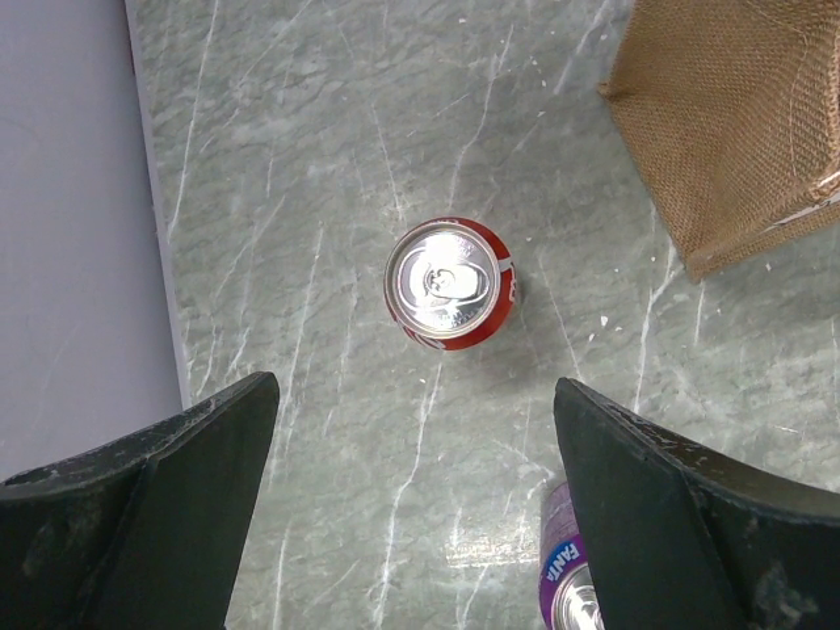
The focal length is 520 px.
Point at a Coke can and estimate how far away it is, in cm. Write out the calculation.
Location: (450, 276)
Opposite edges: (450, 218), (450, 349)
Apparent size = 349 − 218 = 131 px
Physical size ≈ 6.2 cm
Depth = focal length × physical size ÷ apparent size = 520 × 6.2 ÷ 131 = 24.6 cm
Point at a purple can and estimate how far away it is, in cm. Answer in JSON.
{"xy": [567, 589], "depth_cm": 22.5}
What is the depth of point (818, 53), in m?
0.175
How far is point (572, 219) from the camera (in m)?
0.335
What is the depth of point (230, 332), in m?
0.391
